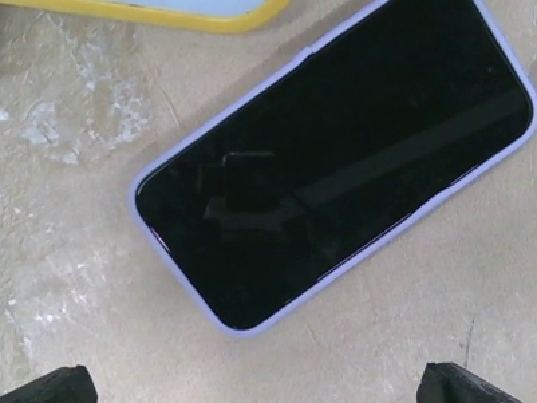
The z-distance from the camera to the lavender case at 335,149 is 213 millimeters.
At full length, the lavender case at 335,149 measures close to 149 millimeters.
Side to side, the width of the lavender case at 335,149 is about 74 millimeters.
